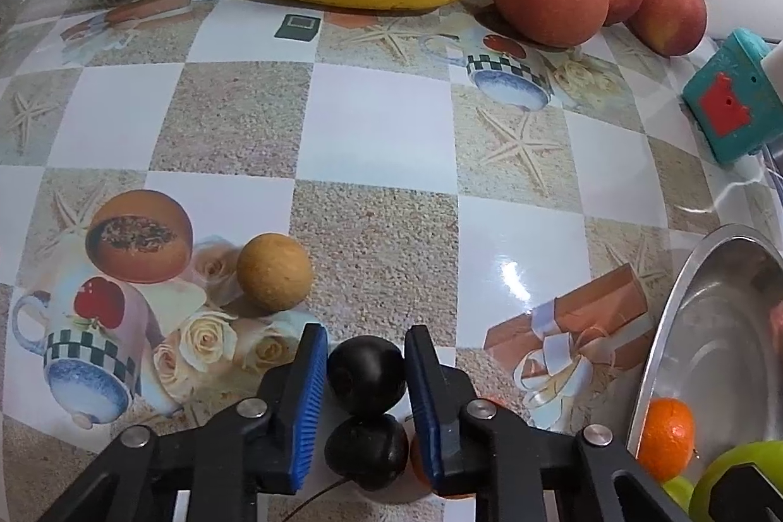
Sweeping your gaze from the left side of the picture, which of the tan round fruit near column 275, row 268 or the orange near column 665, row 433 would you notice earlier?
the tan round fruit
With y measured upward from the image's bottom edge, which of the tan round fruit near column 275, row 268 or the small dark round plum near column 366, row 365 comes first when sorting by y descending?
the tan round fruit
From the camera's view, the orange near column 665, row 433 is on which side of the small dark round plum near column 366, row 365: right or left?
right
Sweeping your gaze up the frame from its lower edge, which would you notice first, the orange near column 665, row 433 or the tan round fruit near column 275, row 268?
the orange
